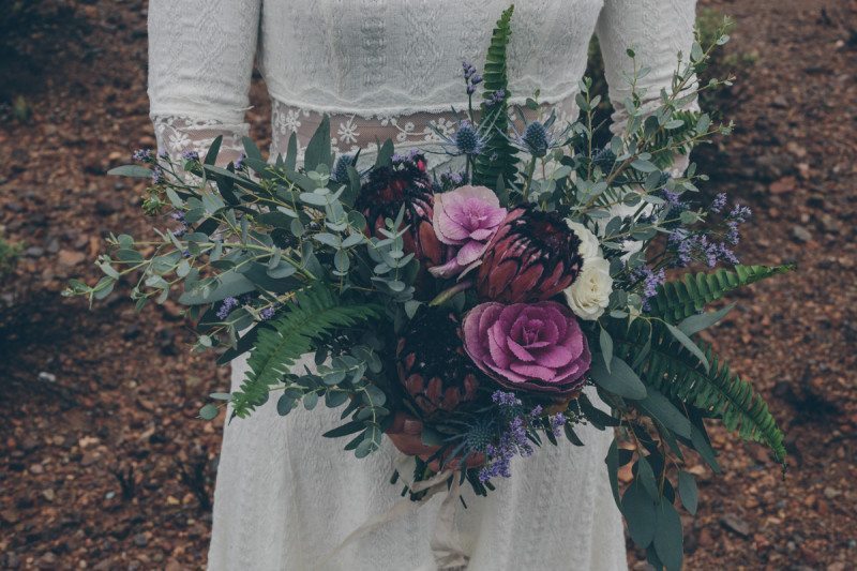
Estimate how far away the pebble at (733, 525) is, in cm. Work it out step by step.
Opposite edges: (721, 515), (749, 535)
Actual size ≈ 11.2 cm
Size in pixels = √((749 − 721)² + (535 − 515)²) = 34 px
Focal length ≈ 950 px
Depth = focal length × actual size ÷ size in pixels = 950 × 11.2 ÷ 34 = 312.9 cm
